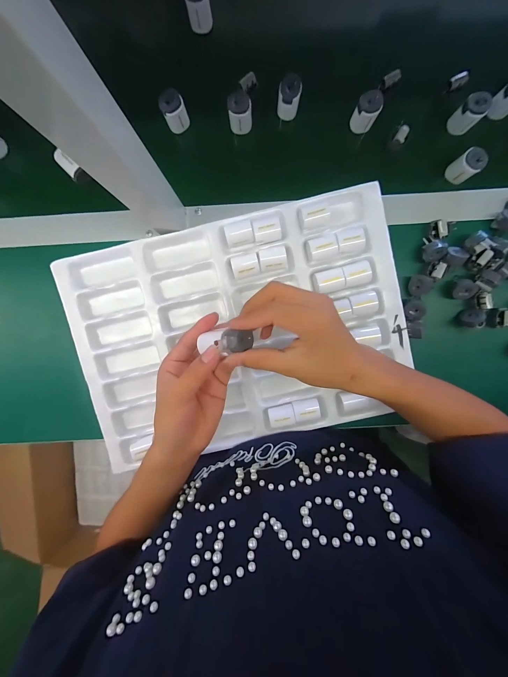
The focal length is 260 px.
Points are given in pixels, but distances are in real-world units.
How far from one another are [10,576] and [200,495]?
1949 mm

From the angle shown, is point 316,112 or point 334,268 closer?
point 334,268

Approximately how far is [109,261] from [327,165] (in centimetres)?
39.4

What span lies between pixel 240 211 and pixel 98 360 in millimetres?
298

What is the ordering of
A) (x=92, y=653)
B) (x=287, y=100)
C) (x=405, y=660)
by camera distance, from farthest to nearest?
(x=287, y=100) > (x=92, y=653) > (x=405, y=660)

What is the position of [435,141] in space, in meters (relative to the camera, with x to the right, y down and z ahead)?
(0.270, -0.293, 0.393)

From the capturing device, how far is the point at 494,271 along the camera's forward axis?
0.362 meters

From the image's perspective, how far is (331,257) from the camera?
14.17 inches

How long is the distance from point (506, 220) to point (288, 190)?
33.3 cm

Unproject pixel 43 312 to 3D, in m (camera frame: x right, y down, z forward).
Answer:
(-0.363, -0.045, 0.455)

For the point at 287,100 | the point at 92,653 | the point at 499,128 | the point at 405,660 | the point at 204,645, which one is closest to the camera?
the point at 405,660

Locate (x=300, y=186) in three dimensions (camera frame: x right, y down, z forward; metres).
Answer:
(0.087, -0.282, 0.491)

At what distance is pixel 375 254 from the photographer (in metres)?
0.361

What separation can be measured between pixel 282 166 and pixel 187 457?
0.500 meters

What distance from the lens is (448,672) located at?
144 mm

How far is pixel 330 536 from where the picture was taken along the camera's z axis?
210 mm

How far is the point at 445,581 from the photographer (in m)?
0.179

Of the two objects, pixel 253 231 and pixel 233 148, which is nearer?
pixel 253 231

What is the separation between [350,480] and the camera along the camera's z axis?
27.0 cm

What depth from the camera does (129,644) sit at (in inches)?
7.66

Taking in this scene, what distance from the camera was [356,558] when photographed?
196 millimetres

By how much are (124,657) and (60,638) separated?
3.12 inches

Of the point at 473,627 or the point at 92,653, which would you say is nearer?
the point at 473,627
